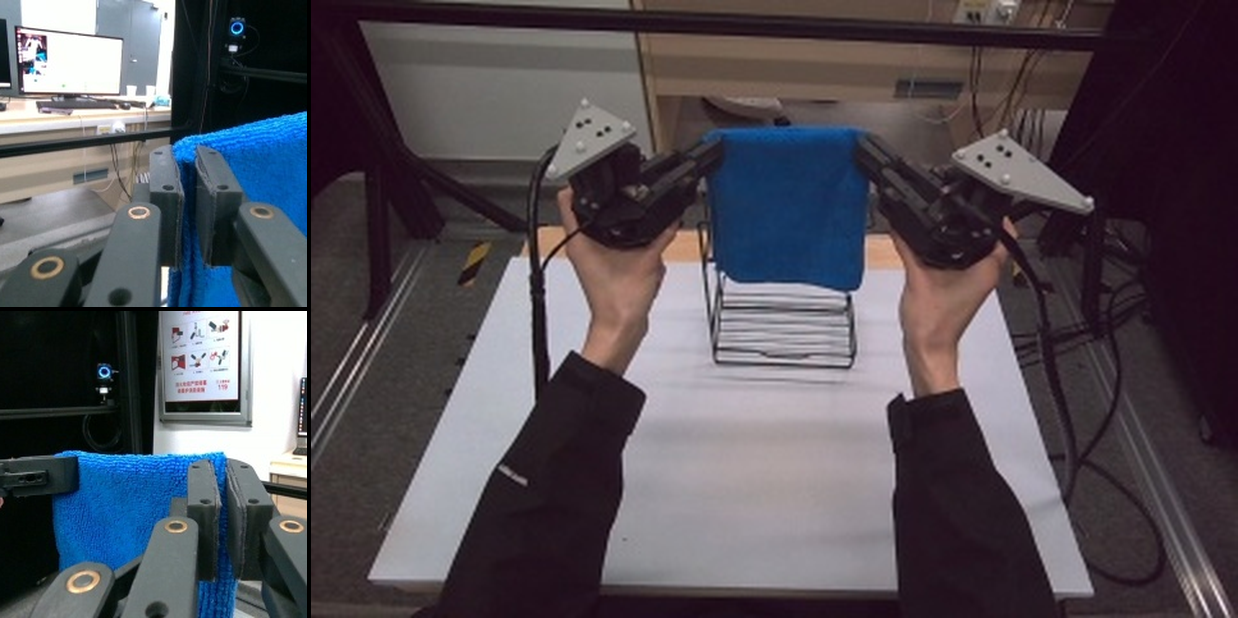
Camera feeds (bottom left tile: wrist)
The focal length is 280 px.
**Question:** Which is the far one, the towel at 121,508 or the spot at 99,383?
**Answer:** The spot at 99,383 is further.

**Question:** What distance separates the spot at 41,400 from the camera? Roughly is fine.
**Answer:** The spot at 41,400 sits about 136 centimeters away.

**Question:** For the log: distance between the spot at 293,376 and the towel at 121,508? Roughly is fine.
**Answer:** About 166 centimeters, straight-line.

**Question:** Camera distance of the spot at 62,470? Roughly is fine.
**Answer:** That's 19 centimeters.

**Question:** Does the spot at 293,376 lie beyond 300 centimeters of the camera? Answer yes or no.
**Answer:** no

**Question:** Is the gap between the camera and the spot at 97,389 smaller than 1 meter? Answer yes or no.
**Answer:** no

